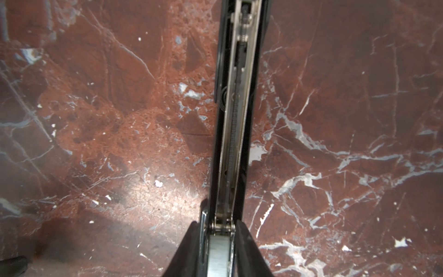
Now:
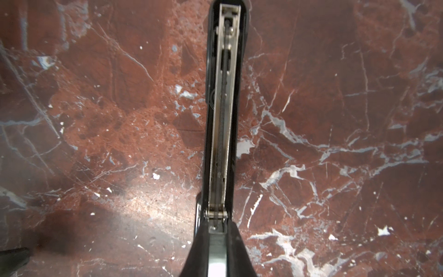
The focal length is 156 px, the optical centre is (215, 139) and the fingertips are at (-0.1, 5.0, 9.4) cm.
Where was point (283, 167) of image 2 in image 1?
[298, 175]
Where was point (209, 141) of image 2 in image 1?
[219, 146]
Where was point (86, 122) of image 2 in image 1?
[80, 125]
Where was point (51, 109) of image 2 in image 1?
[40, 110]
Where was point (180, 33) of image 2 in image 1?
[185, 21]
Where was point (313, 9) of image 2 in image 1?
out of view
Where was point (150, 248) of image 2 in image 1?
[153, 257]
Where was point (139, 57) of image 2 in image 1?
[137, 50]
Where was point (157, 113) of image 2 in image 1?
[158, 115]
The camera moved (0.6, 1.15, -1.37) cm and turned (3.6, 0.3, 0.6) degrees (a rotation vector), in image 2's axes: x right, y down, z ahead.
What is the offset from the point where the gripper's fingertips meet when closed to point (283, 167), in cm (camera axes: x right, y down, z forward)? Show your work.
Same point in image 1: (298, 175)
Lens distortion: small
Without the rotation = (298, 175) rotated by (-3.6, -0.3, -0.6) degrees = (299, 184)
Disparity in y = 184 − 167 = 17 px
Pixels from centre = 184 − 139 = 45 px
Depth = (focal length × move down − pixels from centre × move ahead) / disparity = (156 × 1.15 − 45 × (-1.37)) / 17 = (179.4 − (-61.65)) / 17 = 241.05 / 17 = 14.2 cm
Right of the camera = (x − centre x) × depth / focal length = (283 − 215) × 14.2 / 156 = 6.2 cm
Down from the camera = (y − centre y) × depth / focal length = (167 − 139) × 14.2 / 156 = 2.5 cm
From the fingertips = (right, down, depth) − fingertips = (6.2, 2.5, 14.2) − (-0.1, 5.0, 9.4) = (6.3, -2.5, 4.8) cm
Would the fingertips close on that exact spot? no
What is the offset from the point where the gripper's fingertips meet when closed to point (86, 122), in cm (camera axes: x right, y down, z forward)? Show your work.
Same point in image 1: (80, 125)
Lens distortion: small
Without the rotation = (80, 125) rotated by (-3.6, -0.3, -0.6) degrees = (79, 136)
Disparity in y = 136 − 122 = 14 px
Pixels from centre = 136 − 139 = -3 px
Depth = (focal length × move down − pixels from centre × move ahead) / disparity = (156 × 1.15 − (-3) × (-1.37)) / 14 = (179.4 − 4.11) / 14 = 175.29 / 14 = 12.5 cm
Right of the camera = (x − centre x) × depth / focal length = (86 − 215) × 12.5 / 156 = -10.3 cm
Down from the camera = (y − centre y) × depth / focal length = (122 − 139) × 12.5 / 156 = -1.4 cm
From the fingertips = (right, down, depth) − fingertips = (-10.3, -1.4, 12.5) − (-0.1, 5.0, 9.4) = (-10.2, -6.4, 3.1) cm
Would the fingertips close on that exact spot? no
